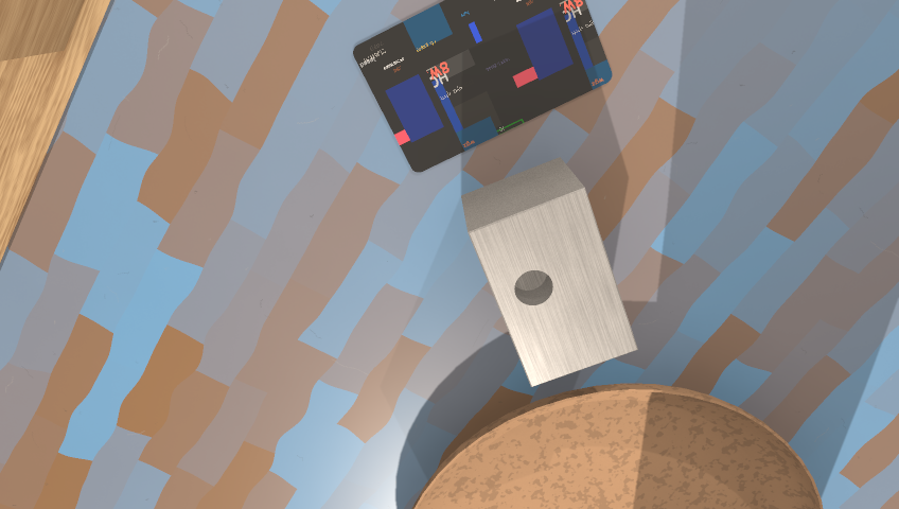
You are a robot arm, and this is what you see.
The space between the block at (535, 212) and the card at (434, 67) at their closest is 1.6 cm.
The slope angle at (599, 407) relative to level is 0°.
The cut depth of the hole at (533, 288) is 1.3 cm.
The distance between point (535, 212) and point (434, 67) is 7.1 cm.
